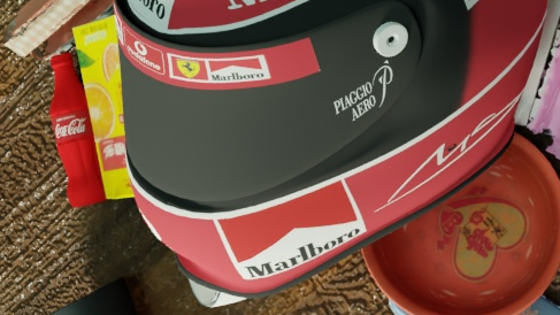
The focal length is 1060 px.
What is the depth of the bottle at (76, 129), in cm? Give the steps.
Endpoints: (57, 54), (87, 206)
Actual size ≈ 12.1 cm
Size in pixels = √((87 − 57)² + (206 − 54)²) = 155 px
Depth = focal length × actual size / size in pixels = 1060 × 12.1 / 155 = 82.7 cm
